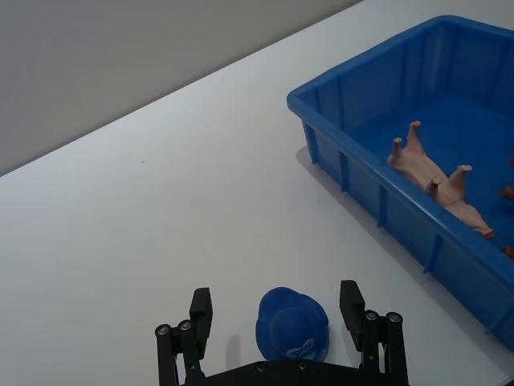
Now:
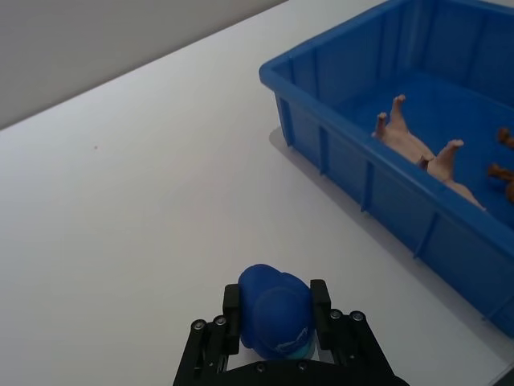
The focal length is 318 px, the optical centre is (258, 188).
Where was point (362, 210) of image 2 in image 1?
[378, 226]
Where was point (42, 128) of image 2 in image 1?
[97, 142]
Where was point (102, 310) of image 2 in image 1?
[147, 305]
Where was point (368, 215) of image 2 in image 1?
[384, 231]
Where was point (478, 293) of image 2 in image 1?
[480, 308]
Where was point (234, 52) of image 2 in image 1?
[267, 73]
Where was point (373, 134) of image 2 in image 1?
[390, 157]
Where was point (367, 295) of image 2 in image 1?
[379, 304]
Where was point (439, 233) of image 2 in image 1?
[444, 251]
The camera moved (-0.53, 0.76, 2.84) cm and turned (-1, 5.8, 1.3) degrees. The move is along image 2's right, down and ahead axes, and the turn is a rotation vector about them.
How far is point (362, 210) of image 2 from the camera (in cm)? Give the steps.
Same point in image 1: (378, 226)
Lens distortion: small
With the camera's turn undone = (378, 226) rotated by (1, -5.8, -1.3) degrees = (343, 217)
Parallax in x = 343 - 362 = -19 px
Pixels from centre = 343 - 258 = 85 px
Depth = (focal length × move right - pixels from centre × move ahead) / parallax = (318 × (-0.53) - 85 × 2.84) / (-19) = (-168.54 - 241.4) / (-19) = -409.94 / (-19) = 21.6 cm
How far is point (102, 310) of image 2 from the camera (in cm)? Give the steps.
Same point in image 1: (147, 305)
Lens distortion: small
With the camera's turn undone = (147, 305) rotated by (1, -5.8, -1.3) degrees = (113, 306)
Parallax in x = 113 - 102 = 11 px
Pixels from centre = 113 - 258 = -145 px
Depth = (focal length × move right - pixels from centre × move ahead) / parallax = (318 × (-0.53) - (-145) × 2.84) / 11 = (-168.54 - (-411.8)) / 11 = 243.26 / 11 = 22.1 cm
